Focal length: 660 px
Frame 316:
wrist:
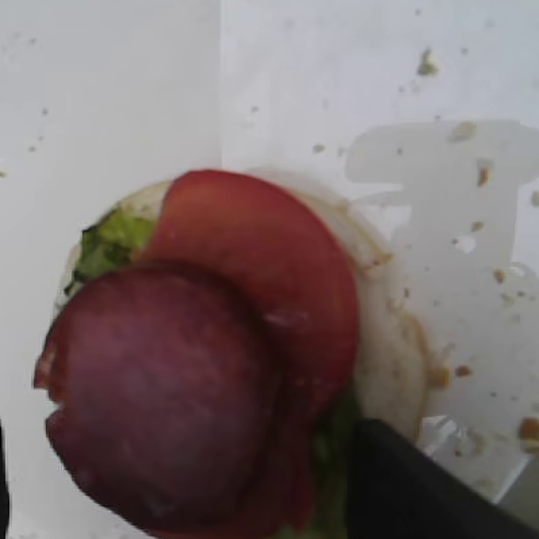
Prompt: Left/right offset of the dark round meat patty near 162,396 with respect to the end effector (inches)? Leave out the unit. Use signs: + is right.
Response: -0.1

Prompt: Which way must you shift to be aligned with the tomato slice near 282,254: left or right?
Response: right

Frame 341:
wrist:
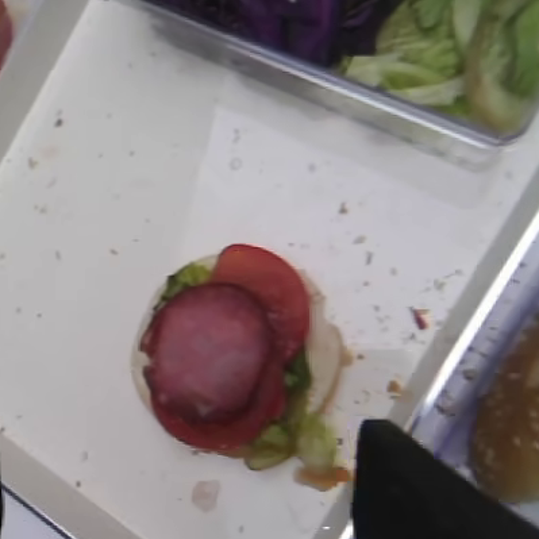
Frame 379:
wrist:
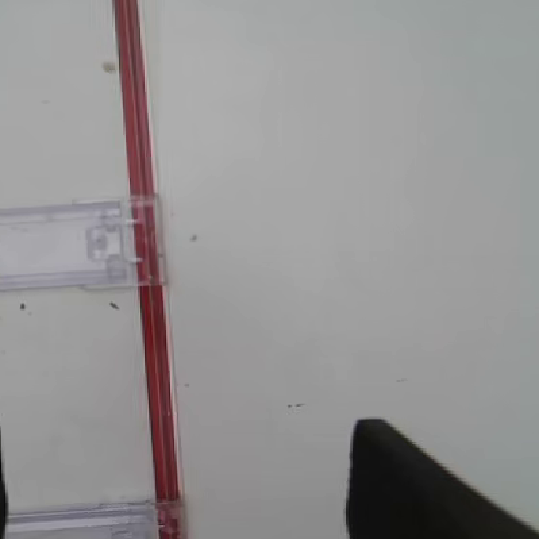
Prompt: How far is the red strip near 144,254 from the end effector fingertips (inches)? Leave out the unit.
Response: 6.6

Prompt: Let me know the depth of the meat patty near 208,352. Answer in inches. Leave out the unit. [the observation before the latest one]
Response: 10.5

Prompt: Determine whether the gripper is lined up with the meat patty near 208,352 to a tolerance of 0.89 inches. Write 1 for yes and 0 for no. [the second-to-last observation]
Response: 0

